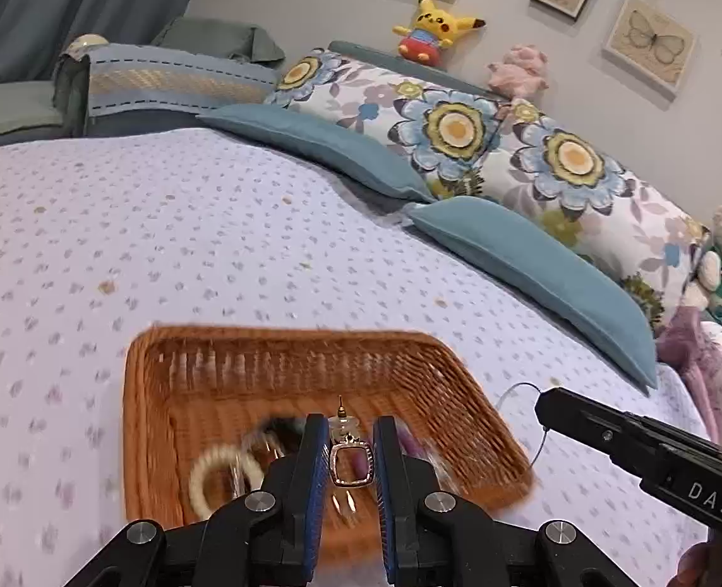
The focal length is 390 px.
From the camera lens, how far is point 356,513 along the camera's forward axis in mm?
244

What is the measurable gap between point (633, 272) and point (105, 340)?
1.01 meters

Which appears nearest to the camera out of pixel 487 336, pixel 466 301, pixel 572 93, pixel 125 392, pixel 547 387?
pixel 125 392

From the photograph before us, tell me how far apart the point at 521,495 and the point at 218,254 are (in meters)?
0.44

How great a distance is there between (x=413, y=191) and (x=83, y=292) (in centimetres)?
68.0

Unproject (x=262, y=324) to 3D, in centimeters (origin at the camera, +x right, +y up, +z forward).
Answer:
(-10.4, -3.2, 40.3)

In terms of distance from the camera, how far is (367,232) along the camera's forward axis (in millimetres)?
729

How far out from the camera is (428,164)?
0.96m

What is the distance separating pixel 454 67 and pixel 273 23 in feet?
2.89

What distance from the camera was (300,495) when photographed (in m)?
0.08

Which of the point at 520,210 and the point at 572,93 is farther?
the point at 572,93

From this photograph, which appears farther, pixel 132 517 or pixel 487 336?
pixel 487 336

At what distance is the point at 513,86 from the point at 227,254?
3.281ft

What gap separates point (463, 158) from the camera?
96.9 cm

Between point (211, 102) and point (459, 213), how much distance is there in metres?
0.79

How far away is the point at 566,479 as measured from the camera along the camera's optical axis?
360 mm

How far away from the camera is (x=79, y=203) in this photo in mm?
458

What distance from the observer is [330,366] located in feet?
1.10

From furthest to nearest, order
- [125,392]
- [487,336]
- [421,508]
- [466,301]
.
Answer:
[466,301] > [487,336] > [125,392] > [421,508]

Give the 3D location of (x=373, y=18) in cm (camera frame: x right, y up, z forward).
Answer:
(5.1, 107.5, 124.7)

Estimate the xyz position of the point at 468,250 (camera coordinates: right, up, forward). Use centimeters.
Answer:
(21.5, 8.8, 76.1)

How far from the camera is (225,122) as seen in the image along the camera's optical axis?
93.6 cm

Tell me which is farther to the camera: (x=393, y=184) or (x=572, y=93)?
(x=572, y=93)
